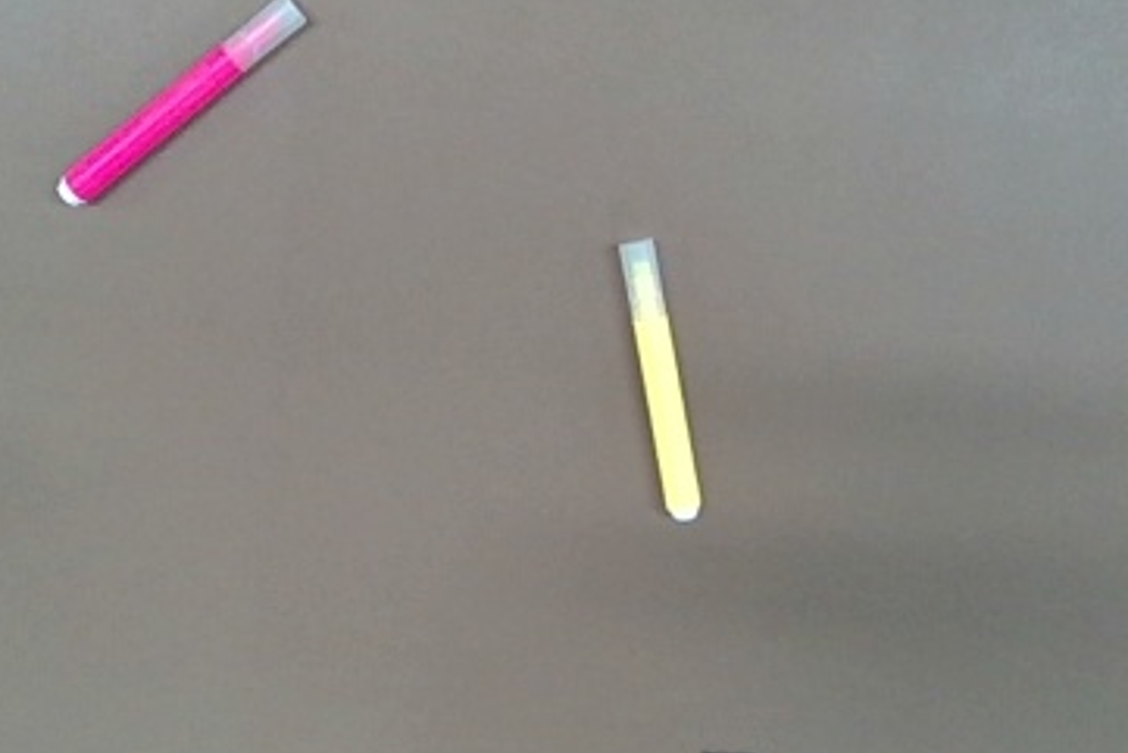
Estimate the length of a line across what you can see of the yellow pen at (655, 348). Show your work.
Physical span ≈ 13.2 cm
Opposite edges: (637, 243), (686, 519)
Span in pixels = sqrt((686 - 637)^2 + (519 - 243)^2) = 280 px
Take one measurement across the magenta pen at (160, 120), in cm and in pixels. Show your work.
Physical span ≈ 13.3 cm
Opposite edges: (63, 201), (296, 7)
Span in pixels = sqrt((296 - 63)^2 + (201 - 7)^2) = 303 px
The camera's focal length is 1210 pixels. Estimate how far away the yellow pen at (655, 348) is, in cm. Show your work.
Distance from the camera = focal length * physical span / span in pixels = 1210 * 13.2 / 280 = 57.0 cm
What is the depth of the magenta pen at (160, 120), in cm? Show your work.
Distance from the camera = focal length * physical span / span in pixels = 1210 * 13.3 / 303 = 53.1 cm
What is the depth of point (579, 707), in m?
0.59
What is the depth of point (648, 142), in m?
0.54
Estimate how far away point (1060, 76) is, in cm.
52.7
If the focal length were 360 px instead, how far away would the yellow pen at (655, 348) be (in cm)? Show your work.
Distance from the camera = focal length * physical span / span in pixels = 360 * 13.2 / 280 = 17.0 cm
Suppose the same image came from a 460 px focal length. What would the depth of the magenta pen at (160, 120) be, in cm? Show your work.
Distance from the camera = focal length * physical span / span in pixels = 460 * 13.3 / 303 = 20.2 cm
